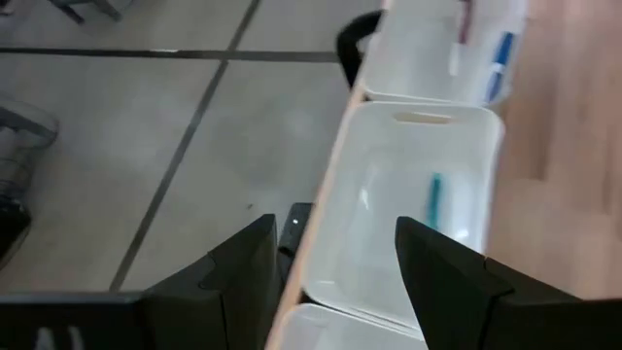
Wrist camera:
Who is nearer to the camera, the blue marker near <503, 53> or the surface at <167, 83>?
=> blue marker near <503, 53>
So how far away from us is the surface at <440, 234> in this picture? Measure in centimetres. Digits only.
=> 9.0
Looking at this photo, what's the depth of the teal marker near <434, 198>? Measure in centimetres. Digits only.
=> 31.9
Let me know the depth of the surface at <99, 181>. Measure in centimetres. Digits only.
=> 193.5
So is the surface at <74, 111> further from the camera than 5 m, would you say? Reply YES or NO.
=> NO
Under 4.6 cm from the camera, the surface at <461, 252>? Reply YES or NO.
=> NO
